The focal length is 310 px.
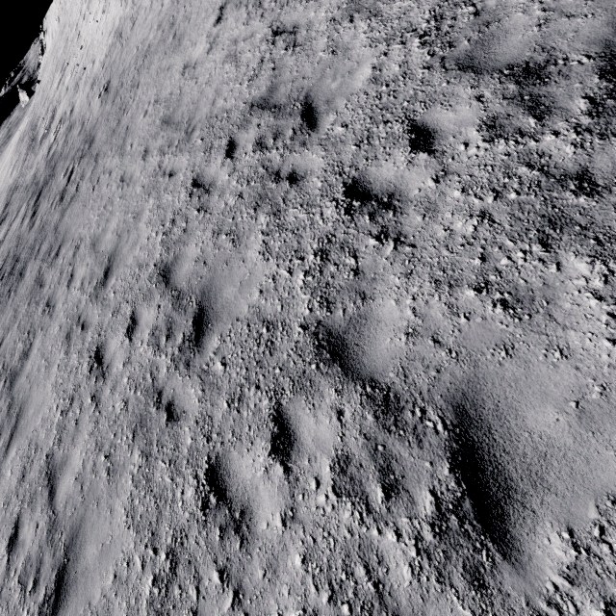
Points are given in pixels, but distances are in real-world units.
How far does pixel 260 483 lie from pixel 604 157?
4694 mm

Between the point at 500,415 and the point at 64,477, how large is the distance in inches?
263

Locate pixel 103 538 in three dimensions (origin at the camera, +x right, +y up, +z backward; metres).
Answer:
(-2.85, -3.21, -4.29)

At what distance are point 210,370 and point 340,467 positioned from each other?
2325mm

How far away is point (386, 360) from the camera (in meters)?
3.19

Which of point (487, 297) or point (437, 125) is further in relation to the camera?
point (437, 125)

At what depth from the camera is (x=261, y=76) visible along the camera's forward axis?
274 inches

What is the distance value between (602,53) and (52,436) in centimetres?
991

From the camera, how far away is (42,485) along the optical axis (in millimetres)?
5523

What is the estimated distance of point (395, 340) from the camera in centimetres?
322

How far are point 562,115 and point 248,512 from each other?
533 cm

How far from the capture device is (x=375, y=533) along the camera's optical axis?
2.68m

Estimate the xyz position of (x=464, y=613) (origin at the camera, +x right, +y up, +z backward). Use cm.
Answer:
(113, -221, -223)

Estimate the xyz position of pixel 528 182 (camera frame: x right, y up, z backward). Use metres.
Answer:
(2.23, 1.27, -3.11)

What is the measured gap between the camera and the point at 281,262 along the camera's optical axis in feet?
14.8

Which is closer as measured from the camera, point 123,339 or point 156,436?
point 156,436

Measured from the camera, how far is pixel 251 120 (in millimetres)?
6461

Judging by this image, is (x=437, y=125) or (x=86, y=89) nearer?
(x=437, y=125)

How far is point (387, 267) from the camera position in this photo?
359 cm

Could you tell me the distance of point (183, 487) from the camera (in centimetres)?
392

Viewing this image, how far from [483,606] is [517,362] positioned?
70.7 inches

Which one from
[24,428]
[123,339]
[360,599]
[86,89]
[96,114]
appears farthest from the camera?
[86,89]

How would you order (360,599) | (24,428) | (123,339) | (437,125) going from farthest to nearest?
(24,428)
(123,339)
(437,125)
(360,599)
